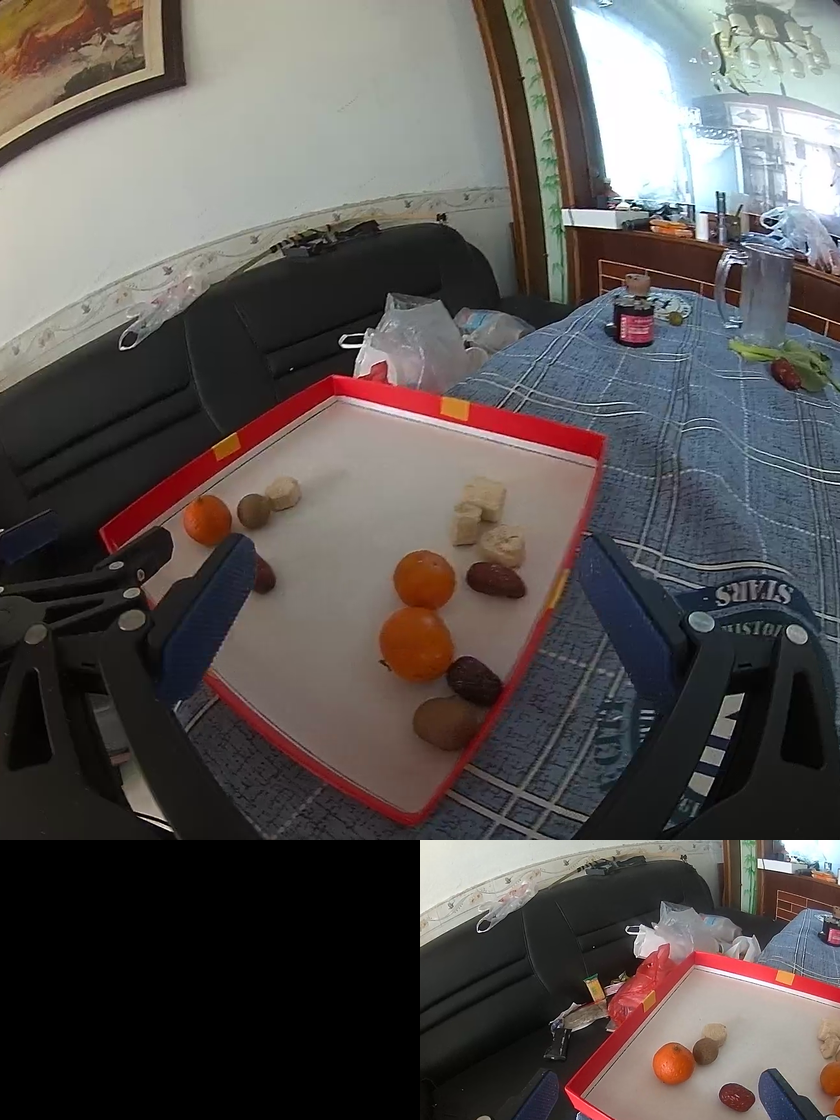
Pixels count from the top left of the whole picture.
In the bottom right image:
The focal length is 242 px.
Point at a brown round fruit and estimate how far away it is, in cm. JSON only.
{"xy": [705, 1050], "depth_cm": 19.5}
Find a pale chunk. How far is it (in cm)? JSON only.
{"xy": [714, 1033], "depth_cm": 21.6}
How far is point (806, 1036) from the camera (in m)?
0.23
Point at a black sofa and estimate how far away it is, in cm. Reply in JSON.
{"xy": [466, 978], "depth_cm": 66.4}
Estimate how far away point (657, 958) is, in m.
0.73
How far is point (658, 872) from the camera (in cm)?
111.0
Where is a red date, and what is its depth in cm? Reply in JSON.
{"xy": [736, 1097], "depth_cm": 16.0}
